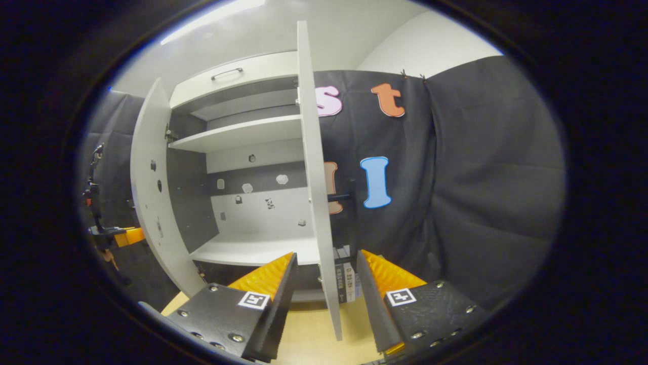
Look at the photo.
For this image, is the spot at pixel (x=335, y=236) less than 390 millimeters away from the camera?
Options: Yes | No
No
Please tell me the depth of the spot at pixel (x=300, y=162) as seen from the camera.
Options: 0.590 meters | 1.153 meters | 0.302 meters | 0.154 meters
0.590 meters
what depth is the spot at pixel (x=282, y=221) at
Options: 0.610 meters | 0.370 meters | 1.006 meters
0.610 meters
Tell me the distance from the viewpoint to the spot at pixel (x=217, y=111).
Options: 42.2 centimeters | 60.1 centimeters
42.2 centimeters
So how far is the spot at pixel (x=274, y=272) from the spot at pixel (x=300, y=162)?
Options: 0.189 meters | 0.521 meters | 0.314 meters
0.521 meters
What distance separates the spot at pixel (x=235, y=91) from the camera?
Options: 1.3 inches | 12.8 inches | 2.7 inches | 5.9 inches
12.8 inches
